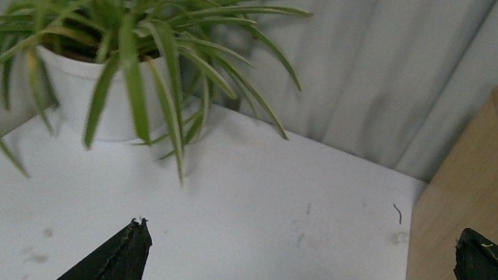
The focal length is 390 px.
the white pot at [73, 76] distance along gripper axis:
13.3 inches.
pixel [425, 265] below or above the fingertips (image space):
Below.
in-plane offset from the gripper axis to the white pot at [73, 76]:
8.8 inches to the left and 3.2 inches down.
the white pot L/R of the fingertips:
Left.
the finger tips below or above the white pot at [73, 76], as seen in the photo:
Below.
